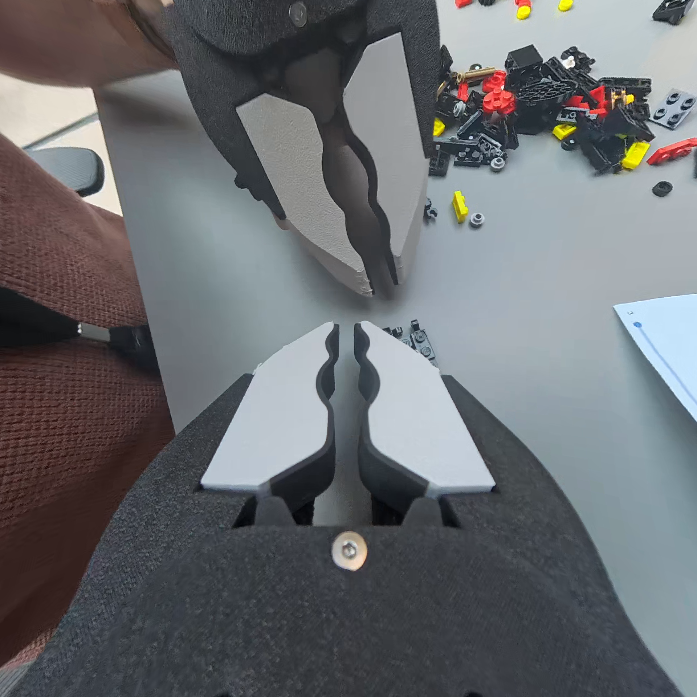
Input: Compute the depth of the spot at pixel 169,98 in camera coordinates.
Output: 23.7 centimetres.
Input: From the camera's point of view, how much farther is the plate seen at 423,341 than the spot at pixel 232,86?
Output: 5.2 centimetres.
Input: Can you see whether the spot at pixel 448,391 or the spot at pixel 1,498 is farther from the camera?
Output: The spot at pixel 1,498.
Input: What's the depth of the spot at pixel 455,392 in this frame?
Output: 8.8 centimetres.
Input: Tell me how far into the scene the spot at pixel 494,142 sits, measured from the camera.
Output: 17.9 centimetres.
